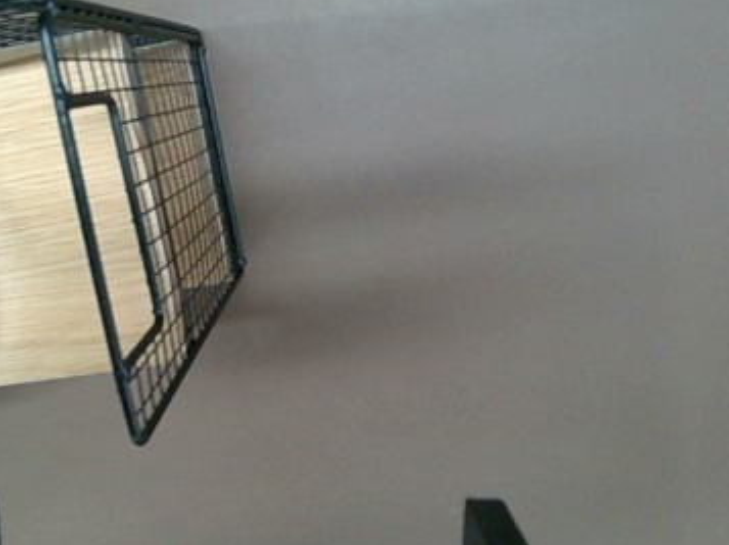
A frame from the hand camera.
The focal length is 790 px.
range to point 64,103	245 mm
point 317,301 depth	520 mm
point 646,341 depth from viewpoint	527 mm
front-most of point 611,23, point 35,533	Point 611,23
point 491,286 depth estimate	517 mm
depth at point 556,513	560 mm
